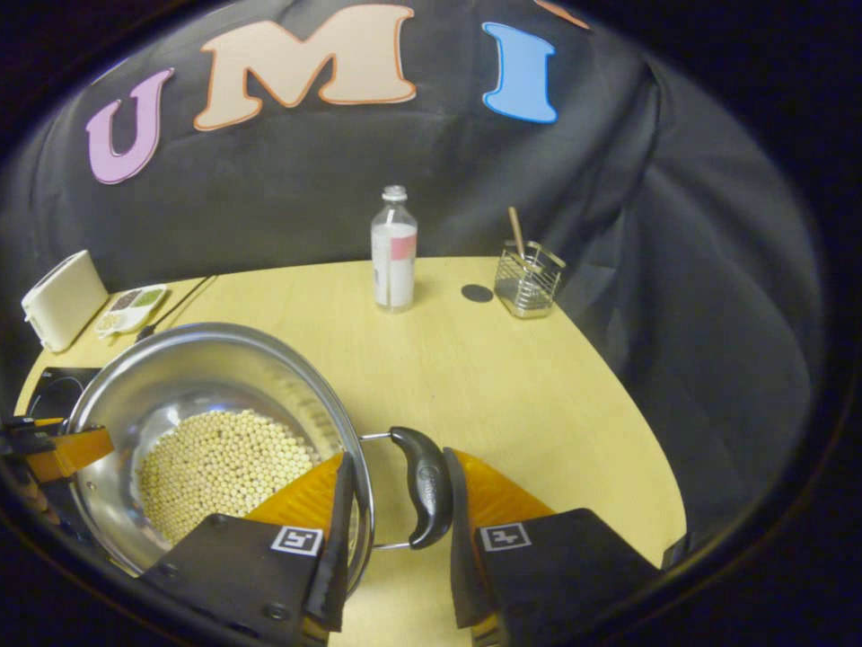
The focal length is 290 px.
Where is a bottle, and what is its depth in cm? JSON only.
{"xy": [395, 226], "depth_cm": 35.5}
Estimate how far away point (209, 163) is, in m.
0.357
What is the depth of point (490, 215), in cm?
52.6
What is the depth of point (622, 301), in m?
0.619
